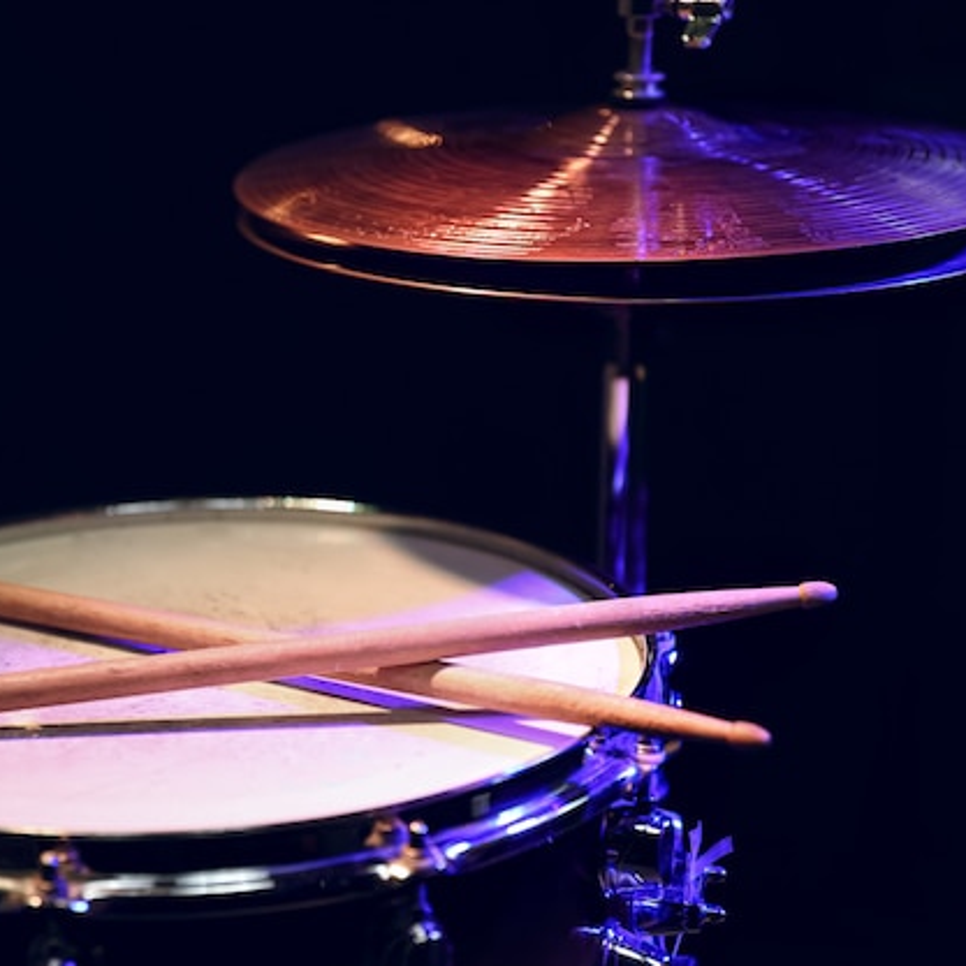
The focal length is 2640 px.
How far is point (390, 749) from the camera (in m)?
0.944
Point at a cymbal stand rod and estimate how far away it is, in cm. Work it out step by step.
Position in the image: (624, 459)
Edge pixels: (621, 306), (624, 591)
Apparent span = √((624 - 621)² + (591 - 306)²) = 285 px
Real span ≈ 13.2 cm
Depth = focal length × real span / apparent span = 2640 × 13.2 / 285 = 122.3 cm
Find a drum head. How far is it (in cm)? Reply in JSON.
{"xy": [170, 737], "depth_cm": 95.8}
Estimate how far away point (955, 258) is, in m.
0.973
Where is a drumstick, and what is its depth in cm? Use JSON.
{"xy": [251, 666], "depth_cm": 95.2}
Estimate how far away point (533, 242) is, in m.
0.966
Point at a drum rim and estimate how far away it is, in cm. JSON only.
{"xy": [121, 879], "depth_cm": 87.9}
